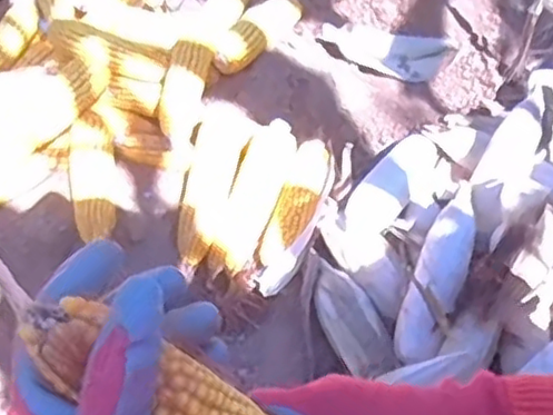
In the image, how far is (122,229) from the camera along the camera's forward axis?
2.905ft

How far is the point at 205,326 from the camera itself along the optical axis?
0.34 m

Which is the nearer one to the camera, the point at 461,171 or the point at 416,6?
the point at 461,171

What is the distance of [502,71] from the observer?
1041 millimetres

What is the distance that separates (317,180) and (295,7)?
30.9cm

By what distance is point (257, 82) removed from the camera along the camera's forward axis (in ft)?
3.20

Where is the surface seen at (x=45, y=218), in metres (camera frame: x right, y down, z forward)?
(-0.287, 0.014, 0.895)

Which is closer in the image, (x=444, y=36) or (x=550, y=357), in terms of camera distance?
(x=550, y=357)

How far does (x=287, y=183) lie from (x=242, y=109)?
15.3 cm

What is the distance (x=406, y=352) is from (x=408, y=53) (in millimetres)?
486

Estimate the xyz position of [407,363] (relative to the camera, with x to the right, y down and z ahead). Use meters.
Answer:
(0.140, 0.166, 0.767)

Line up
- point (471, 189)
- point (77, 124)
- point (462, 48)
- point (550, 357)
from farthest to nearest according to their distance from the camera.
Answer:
1. point (462, 48)
2. point (77, 124)
3. point (471, 189)
4. point (550, 357)

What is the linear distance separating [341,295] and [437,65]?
420 mm

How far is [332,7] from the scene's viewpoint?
1.10m

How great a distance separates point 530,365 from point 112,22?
0.74 meters

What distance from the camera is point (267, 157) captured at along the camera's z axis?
0.88 metres

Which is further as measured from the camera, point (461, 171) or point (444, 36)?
point (444, 36)

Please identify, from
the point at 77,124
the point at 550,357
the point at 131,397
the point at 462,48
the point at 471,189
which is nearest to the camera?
the point at 131,397

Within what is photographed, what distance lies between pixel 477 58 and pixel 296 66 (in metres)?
0.28

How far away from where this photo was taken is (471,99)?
103.1cm

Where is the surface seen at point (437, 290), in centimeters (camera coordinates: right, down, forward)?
(17.5, 9.0, 77.8)

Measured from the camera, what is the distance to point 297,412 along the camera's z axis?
13.66 inches

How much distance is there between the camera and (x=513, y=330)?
2.431 feet
